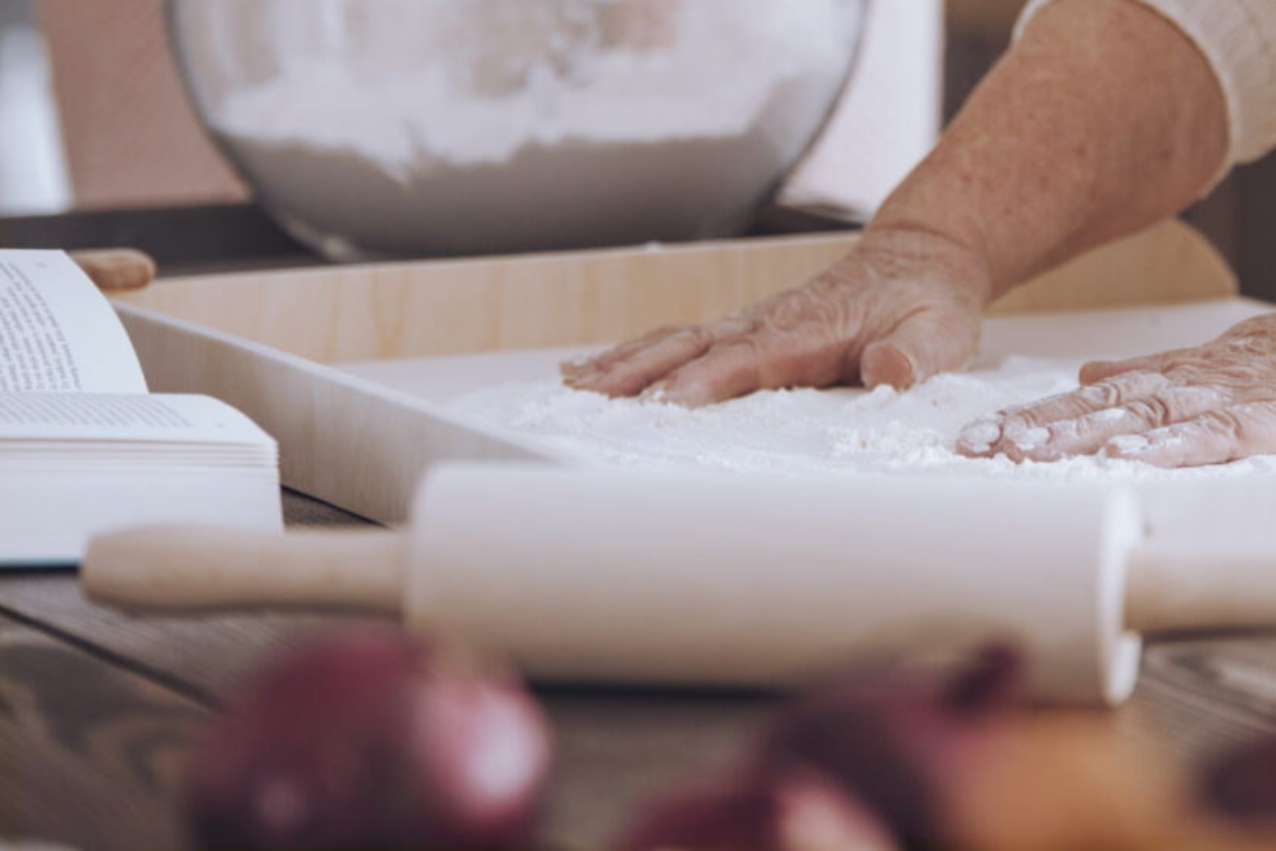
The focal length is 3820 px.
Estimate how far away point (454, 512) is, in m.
1.002
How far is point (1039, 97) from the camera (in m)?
1.629
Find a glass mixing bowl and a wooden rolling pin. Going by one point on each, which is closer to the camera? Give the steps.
Glass mixing bowl: pixel (514, 78), depth ≈ 169.6 cm
Wooden rolling pin: pixel (781, 579), depth ≈ 99.1 cm
Comparison: 99.1 < 169.6
Answer: wooden rolling pin
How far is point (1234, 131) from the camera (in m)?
1.668
